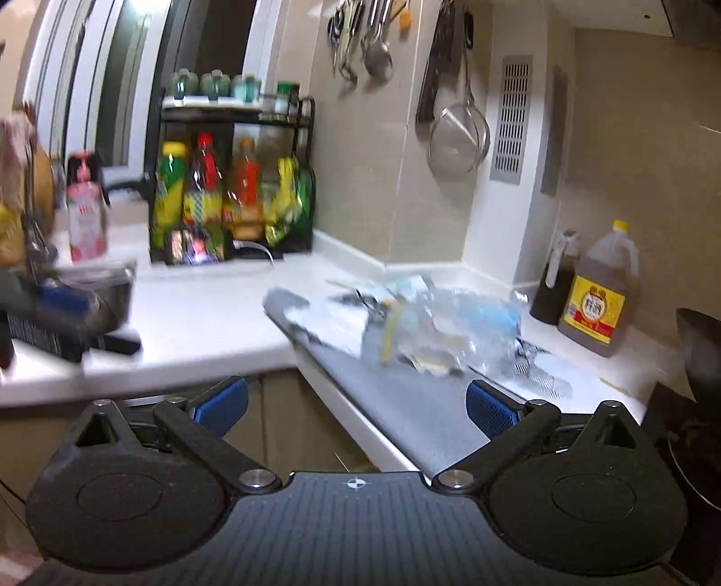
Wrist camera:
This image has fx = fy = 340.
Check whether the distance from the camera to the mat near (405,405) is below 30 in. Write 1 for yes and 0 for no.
1

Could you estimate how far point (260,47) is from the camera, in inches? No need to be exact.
32 in

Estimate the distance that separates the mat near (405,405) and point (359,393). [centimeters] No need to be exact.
5 cm

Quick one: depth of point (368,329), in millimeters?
506 mm

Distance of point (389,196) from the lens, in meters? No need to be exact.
0.63 m

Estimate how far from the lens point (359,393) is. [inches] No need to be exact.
13 in

